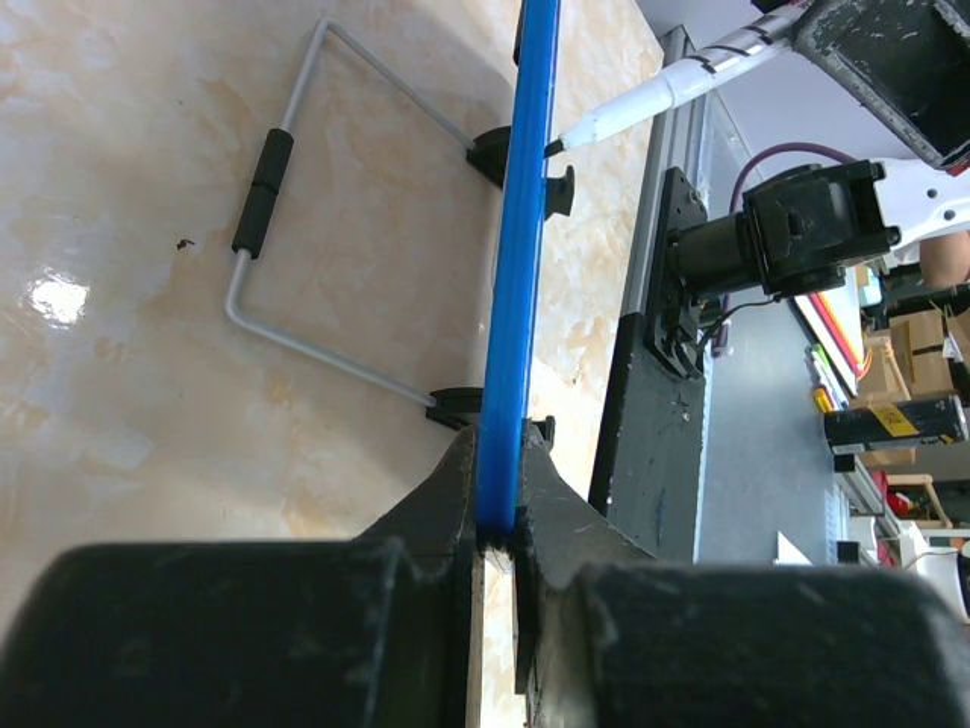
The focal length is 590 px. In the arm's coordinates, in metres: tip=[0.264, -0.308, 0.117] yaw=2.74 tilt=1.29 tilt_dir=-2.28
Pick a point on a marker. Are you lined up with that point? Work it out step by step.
Marker: pixel (746, 49)
Going straight down, the gripper lands at: (297, 472)
Offset right in the image ≈ 0.017 m
Offset up in the image ≈ 0.089 m
Image right, in the arm's axes = (cos(yaw), sin(yaw)) = (cos(2.74), sin(2.74)) = (-0.920, 0.391)
Image up, in the arm's axes = (-sin(yaw), cos(yaw)) = (-0.391, -0.920)
Move = offset right × image right + offset up × image up = 0.017 × (-0.920, 0.391) + 0.089 × (-0.391, -0.920) = (-0.050, -0.075) m
New position = tip + move = (0.264, -0.308) + (-0.050, -0.075) = (0.214, -0.383) m
Distance to move = √((-0.050)² + (-0.075)²) = 0.090 m
Lined up (within 0.02 m)? 0.090 ≥ 0.02, so no
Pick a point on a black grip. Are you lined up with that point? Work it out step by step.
Black grip: pixel (267, 181)
Going straight down, the gripper lands at: (297, 472)
Offset right in the image ≈ -0.028 m
Offset up in the image ≈ 0.105 m
Image right, in the arm's axes = (cos(yaw), sin(yaw)) = (cos(2.74), sin(2.74)) = (-0.920, 0.391)
Image up, in the arm's axes = (-sin(yaw), cos(yaw)) = (-0.391, -0.920)
Move = offset right × image right + offset up × image up = -0.028 × (-0.920, 0.391) + 0.105 × (-0.391, -0.920) = (-0.015, -0.108) m
New position = tip + move = (0.264, -0.308) + (-0.015, -0.108) = (0.249, -0.416) m
Distance to move = √((-0.015)² + (-0.108)²) = 0.109 m
Lined up (within 0.02 m)? 0.109 ≥ 0.02, so no
